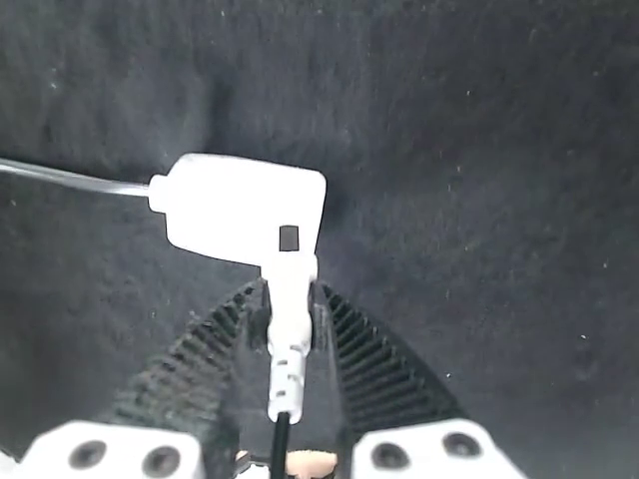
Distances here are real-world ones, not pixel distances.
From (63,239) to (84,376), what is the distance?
0.089m

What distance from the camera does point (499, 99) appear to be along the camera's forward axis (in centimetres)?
13.5

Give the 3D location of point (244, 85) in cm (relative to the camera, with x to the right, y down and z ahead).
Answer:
(-2.1, -4.4, 13.7)

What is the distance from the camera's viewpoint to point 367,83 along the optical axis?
0.441 feet

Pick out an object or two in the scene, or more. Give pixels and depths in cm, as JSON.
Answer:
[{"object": "outlet block", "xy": [241, 214], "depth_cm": 14.4}, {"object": "held plug", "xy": [291, 330], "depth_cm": 11.9}]

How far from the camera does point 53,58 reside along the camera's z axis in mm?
135

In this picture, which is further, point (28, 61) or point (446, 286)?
point (446, 286)

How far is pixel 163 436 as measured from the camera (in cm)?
7.6

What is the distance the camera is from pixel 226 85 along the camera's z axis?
0.137m

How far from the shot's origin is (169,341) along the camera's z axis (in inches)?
8.19

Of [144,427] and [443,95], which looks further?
[443,95]

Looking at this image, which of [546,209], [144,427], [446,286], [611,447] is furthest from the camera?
[611,447]

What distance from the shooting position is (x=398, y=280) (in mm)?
179

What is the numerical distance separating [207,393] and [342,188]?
88 mm

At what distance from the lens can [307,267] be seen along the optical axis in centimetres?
12.4

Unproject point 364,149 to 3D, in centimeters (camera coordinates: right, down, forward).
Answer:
(1.6, -2.7, 14.7)

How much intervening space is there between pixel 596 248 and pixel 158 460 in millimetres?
159

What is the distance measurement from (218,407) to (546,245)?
0.133m
